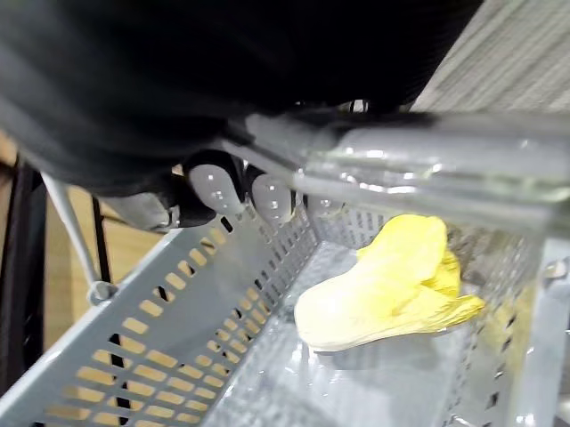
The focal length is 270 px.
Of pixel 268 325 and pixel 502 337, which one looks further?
pixel 268 325

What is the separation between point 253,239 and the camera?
26.2 cm

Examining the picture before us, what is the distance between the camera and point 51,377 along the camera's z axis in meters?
0.148

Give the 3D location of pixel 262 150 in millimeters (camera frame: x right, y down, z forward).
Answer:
(-4, -18, 66)

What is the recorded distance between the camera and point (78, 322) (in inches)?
6.33

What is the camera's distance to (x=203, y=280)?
0.734 ft

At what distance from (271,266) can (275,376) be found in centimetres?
11.4

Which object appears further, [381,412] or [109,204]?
[381,412]

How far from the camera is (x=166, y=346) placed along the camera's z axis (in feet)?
0.686

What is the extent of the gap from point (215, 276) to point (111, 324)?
0.273 feet

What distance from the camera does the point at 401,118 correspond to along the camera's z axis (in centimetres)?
5.5

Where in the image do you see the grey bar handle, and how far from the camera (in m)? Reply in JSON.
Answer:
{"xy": [427, 165], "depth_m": 0.050}

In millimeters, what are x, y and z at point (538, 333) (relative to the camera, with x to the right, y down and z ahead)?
(101, 43, 103)

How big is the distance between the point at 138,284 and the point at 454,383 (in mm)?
269

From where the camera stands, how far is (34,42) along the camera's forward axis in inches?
1.56

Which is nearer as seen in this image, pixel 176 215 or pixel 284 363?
pixel 176 215

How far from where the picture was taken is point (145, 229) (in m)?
0.095

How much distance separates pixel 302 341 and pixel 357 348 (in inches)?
2.33
